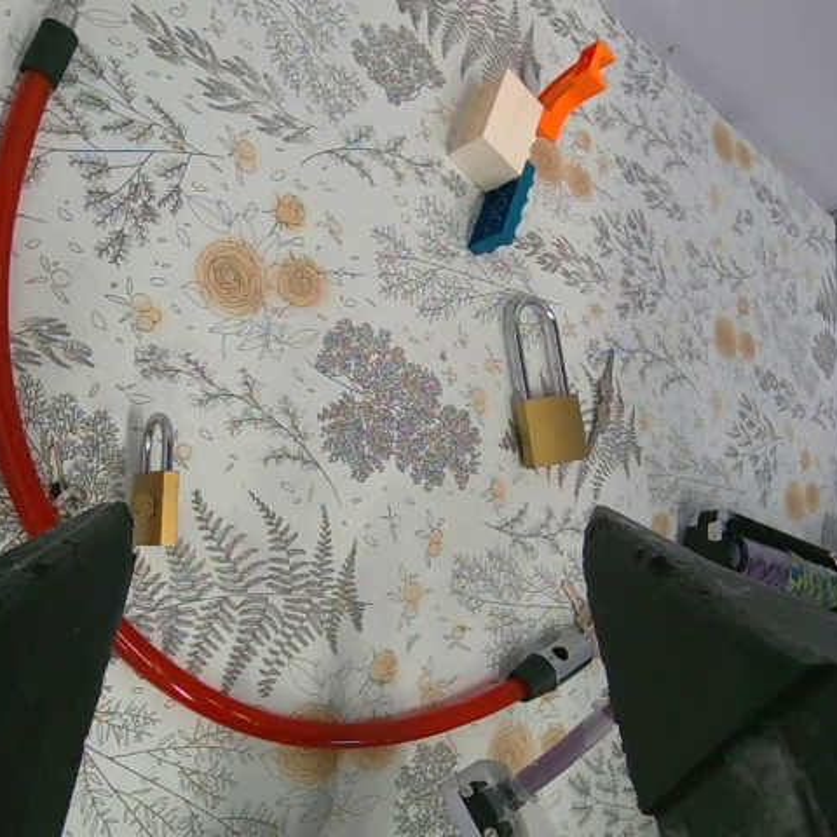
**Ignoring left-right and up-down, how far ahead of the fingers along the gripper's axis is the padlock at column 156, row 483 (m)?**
Roughly 0.100 m.

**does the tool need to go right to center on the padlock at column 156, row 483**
Nope.

